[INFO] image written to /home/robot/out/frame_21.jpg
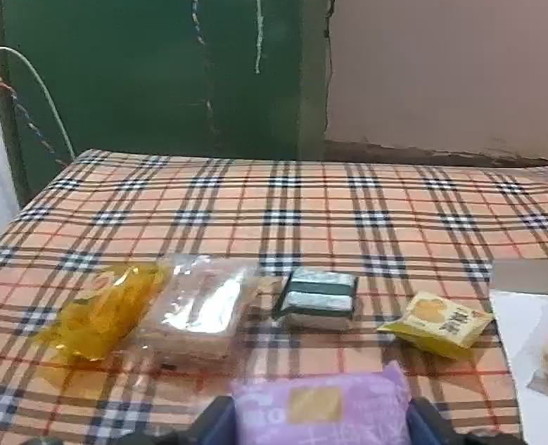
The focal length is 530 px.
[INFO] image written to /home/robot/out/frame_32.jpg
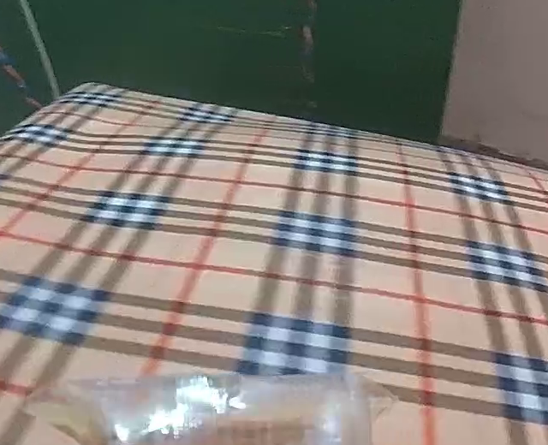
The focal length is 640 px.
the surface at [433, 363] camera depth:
234 millimeters.
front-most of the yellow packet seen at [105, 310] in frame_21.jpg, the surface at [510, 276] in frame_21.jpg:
The yellow packet seen at [105, 310] in frame_21.jpg.
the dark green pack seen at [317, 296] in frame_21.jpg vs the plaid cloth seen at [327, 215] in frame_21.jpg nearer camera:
The dark green pack.
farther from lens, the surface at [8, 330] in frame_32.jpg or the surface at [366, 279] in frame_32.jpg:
The surface at [366, 279] in frame_32.jpg.
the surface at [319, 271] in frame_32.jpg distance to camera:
287 millimeters.
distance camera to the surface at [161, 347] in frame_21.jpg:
341 millimeters.
